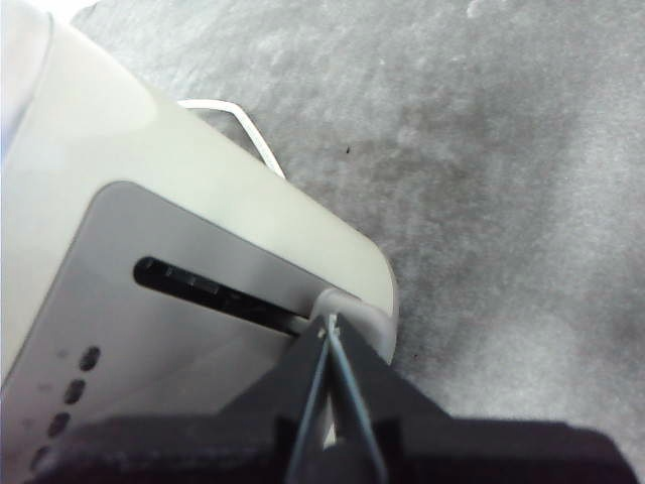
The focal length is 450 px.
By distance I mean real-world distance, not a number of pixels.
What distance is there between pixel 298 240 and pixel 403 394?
0.07 metres

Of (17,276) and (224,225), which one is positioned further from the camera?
(224,225)

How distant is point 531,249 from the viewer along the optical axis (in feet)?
0.63

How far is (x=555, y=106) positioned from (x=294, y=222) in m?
0.14

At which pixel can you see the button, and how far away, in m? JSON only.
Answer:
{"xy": [360, 316], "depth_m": 0.155}

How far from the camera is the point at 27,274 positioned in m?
0.09

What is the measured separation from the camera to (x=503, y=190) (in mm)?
209

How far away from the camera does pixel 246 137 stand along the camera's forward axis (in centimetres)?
35.8

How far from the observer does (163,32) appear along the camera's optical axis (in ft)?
1.80

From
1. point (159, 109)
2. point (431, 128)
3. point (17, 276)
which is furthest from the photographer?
point (431, 128)

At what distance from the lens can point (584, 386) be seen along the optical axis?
164 mm

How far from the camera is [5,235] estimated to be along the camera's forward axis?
8.2 cm

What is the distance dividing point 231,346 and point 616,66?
20.0 cm

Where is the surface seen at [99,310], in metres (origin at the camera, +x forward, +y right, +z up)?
(0.096, -0.049, -0.015)

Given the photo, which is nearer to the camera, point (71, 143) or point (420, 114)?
point (71, 143)

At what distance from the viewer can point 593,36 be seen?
0.21 metres

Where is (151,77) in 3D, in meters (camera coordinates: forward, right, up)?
(0.524, -0.205, 0.188)

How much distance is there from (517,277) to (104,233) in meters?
0.16
